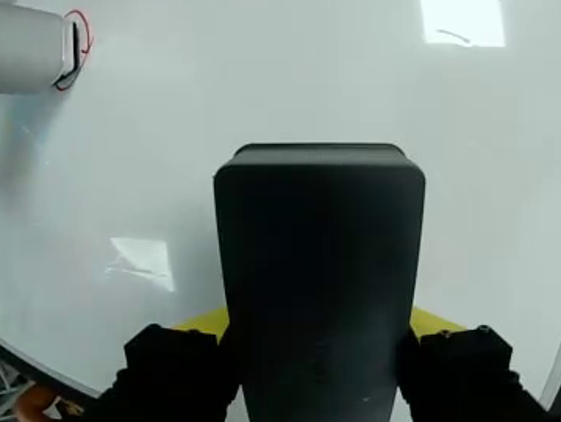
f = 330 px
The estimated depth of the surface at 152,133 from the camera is eighteen centimetres.
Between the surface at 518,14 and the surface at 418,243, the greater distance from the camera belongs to the surface at 518,14.
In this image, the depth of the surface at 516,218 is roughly fourteen centimetres.
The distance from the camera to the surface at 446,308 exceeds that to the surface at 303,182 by nine centimetres.
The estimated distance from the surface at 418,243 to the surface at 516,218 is eleven centimetres.
